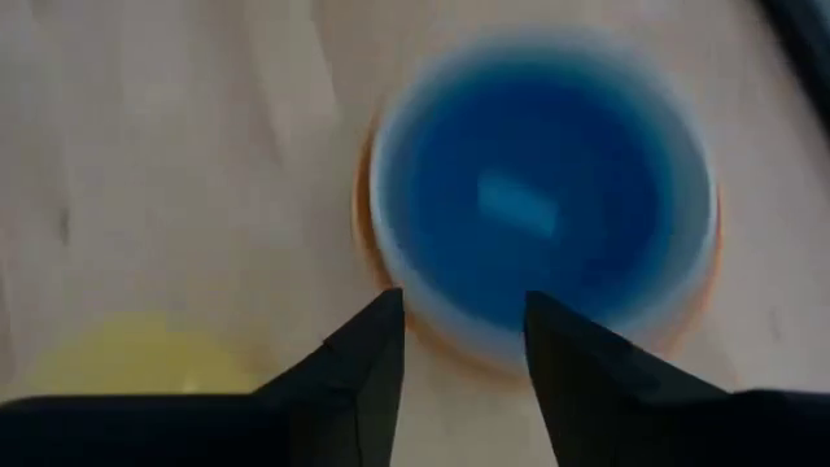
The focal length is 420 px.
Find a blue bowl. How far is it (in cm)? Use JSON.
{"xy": [542, 187], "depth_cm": 24.0}
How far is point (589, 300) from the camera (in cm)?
20.4
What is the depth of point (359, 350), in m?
0.071
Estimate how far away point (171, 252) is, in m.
0.257
